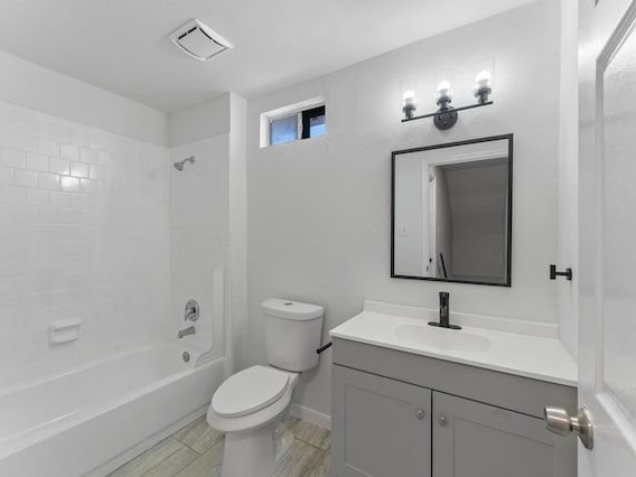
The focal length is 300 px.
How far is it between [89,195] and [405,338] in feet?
7.80

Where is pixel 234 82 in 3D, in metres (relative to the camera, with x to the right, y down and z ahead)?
(-0.60, -1.12, 2.16)

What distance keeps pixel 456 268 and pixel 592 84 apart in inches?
45.7

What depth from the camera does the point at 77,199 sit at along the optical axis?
2.13 metres

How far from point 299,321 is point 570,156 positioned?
1.57 m

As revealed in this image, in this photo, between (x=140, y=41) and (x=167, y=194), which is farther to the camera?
(x=167, y=194)

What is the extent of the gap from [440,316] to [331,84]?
5.26ft

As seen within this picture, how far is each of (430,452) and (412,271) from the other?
2.80 feet

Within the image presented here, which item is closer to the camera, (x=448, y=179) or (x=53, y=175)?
(x=448, y=179)

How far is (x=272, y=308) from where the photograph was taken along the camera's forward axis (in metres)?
1.98

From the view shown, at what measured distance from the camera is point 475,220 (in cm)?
162

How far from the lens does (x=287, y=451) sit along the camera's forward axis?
180cm

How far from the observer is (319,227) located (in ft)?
6.79

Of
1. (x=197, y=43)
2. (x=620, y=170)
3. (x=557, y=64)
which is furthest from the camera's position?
(x=197, y=43)

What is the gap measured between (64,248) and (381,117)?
2295 mm

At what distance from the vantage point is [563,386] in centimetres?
106

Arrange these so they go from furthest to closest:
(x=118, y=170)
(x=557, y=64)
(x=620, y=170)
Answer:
(x=118, y=170)
(x=557, y=64)
(x=620, y=170)

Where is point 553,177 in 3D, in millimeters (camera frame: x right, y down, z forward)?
(1090, -283, 1430)

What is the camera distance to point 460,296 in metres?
1.64

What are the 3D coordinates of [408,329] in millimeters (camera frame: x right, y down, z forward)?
(479, 487, 1631)

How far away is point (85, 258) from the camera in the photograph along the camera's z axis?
85.5 inches

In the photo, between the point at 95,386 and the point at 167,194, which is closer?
the point at 95,386

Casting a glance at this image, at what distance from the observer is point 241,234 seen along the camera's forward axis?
2404 mm
